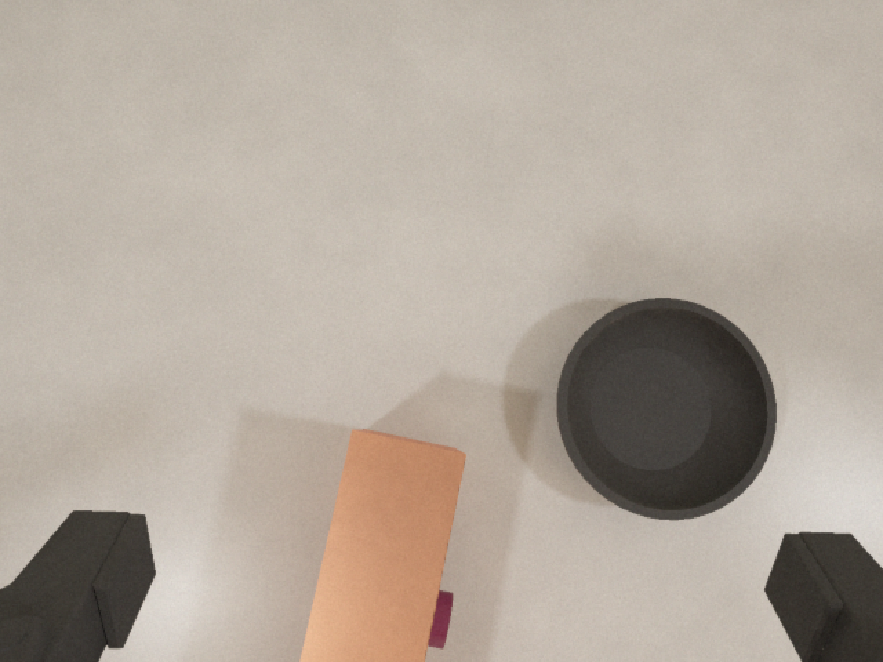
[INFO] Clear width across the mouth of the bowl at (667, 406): 0.09 metres
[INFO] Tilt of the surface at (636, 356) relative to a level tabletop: 1°
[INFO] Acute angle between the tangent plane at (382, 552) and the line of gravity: 90°
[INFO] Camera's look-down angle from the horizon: 82°
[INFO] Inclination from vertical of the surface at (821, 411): 90°
